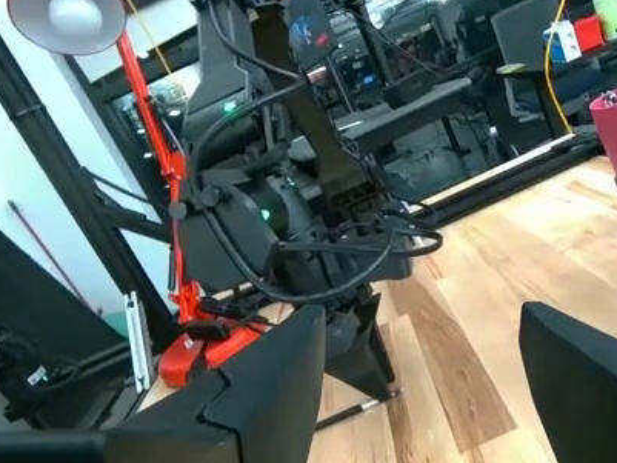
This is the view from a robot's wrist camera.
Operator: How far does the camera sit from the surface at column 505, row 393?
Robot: 35.6 cm
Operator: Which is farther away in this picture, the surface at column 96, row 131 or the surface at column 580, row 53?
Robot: the surface at column 96, row 131
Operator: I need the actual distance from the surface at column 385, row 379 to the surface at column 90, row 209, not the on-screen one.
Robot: 51.8 cm
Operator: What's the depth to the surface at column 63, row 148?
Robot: 74.2 cm
